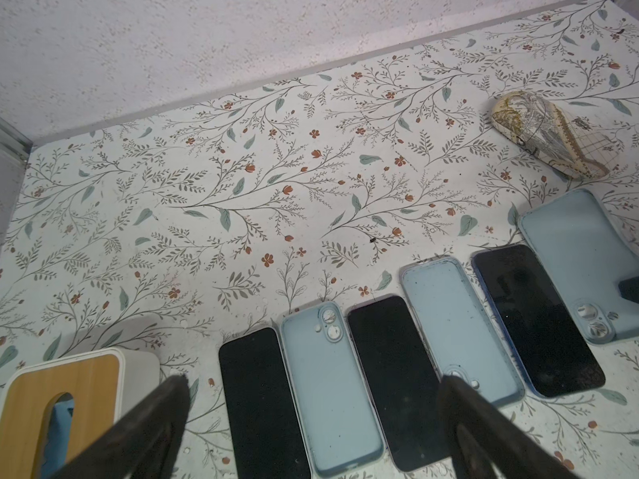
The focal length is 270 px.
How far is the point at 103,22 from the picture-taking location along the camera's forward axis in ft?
1.312

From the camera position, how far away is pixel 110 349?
0.872 feet

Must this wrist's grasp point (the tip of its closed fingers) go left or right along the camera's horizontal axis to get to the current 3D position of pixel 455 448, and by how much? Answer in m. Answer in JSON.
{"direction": "right", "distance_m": 0.044}

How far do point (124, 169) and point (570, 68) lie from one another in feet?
2.449

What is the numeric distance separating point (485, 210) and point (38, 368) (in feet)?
1.731

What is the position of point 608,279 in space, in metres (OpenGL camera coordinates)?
(0.326, -0.042, -0.307)

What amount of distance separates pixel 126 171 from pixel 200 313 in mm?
272

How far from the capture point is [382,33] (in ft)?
1.663

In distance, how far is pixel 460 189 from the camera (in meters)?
0.368

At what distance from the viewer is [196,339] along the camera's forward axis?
1.051ft

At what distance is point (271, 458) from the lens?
261 mm

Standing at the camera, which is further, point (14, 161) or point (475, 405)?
point (14, 161)

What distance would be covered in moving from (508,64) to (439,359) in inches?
18.74

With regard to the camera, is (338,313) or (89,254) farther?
(89,254)

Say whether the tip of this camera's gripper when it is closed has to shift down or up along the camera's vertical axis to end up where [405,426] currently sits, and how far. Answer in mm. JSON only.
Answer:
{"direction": "down", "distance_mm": 120}

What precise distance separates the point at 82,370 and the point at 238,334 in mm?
147

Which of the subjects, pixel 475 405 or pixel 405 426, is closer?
pixel 475 405

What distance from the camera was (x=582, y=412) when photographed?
261 millimetres

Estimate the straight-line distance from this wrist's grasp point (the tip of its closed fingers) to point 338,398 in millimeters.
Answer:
213

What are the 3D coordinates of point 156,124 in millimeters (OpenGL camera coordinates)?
(-289, 192, -472)

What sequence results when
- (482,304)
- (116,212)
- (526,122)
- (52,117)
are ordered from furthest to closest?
(52,117) > (116,212) > (526,122) > (482,304)

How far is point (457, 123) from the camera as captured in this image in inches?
16.32

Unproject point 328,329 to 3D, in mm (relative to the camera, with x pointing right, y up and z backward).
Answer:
(10, -97, -308)

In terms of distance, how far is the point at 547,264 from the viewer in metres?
0.318

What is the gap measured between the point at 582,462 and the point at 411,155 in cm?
35.6

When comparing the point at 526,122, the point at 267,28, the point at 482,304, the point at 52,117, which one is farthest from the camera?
the point at 52,117

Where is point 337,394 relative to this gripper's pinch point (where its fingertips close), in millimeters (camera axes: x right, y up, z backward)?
(19, -102, -186)
